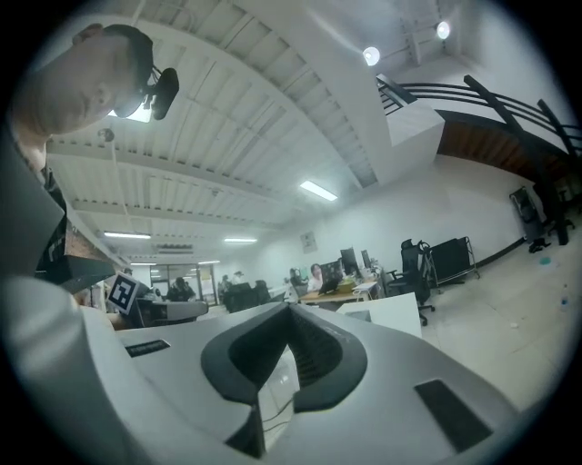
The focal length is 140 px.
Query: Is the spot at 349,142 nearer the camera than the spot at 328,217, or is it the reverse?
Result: spot at 349,142
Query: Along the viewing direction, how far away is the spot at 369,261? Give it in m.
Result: 3.02
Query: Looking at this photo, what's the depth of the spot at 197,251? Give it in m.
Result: 5.55
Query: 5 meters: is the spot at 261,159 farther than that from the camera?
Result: No
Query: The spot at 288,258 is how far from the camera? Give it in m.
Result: 5.01
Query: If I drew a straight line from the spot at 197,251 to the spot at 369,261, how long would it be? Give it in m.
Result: 6.59
